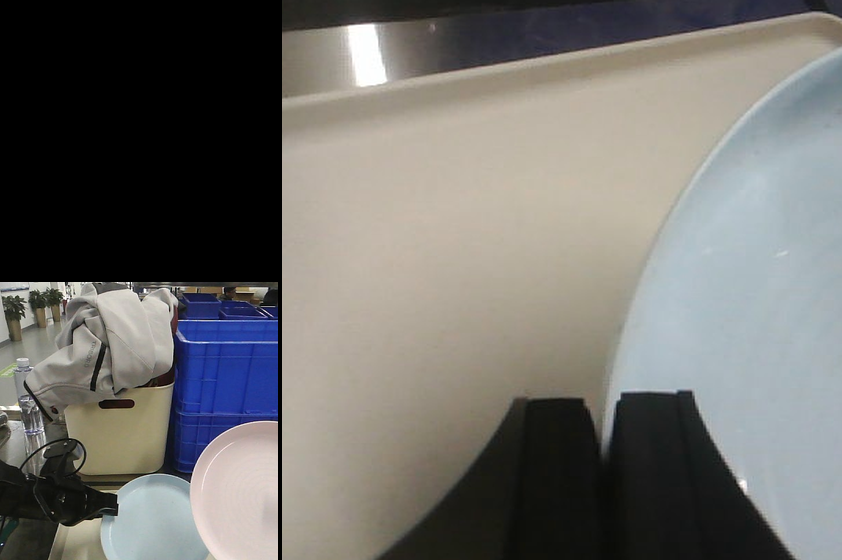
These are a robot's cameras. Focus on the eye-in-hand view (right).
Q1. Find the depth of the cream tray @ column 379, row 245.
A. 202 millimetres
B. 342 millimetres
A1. A.

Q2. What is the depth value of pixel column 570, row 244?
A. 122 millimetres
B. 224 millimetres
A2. B.

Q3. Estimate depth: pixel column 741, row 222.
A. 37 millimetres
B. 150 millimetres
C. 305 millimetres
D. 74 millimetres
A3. B.

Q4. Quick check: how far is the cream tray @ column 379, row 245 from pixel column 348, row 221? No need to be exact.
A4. 11 millimetres.

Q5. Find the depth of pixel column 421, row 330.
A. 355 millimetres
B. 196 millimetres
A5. B.

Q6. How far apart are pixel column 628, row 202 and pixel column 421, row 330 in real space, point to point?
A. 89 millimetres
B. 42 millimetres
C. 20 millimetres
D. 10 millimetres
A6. A.

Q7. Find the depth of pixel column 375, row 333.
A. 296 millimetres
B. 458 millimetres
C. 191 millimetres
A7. C.

